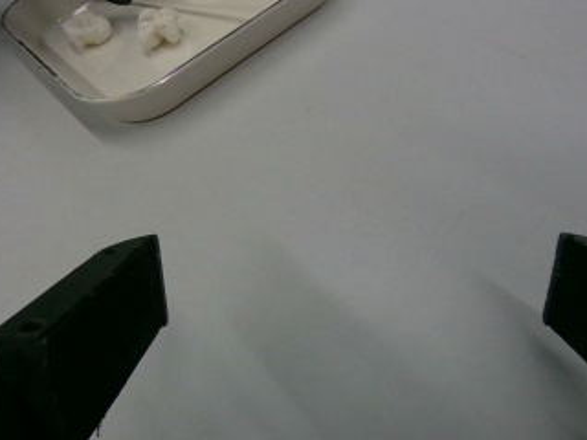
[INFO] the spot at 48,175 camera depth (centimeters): 18
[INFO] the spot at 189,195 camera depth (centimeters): 15
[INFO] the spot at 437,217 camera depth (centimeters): 13
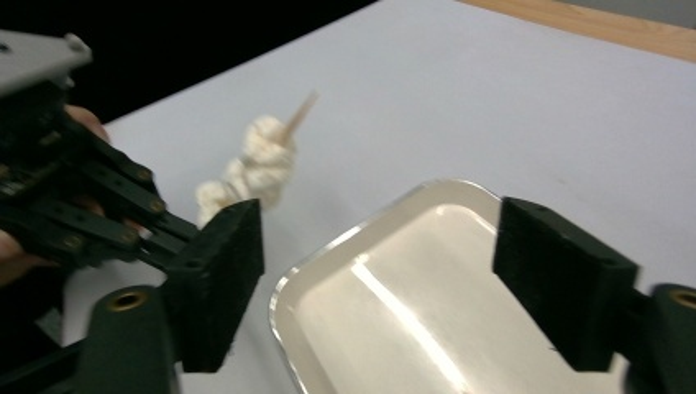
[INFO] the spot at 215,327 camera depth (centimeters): 7
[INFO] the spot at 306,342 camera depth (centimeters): 20
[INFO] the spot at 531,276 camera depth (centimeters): 8
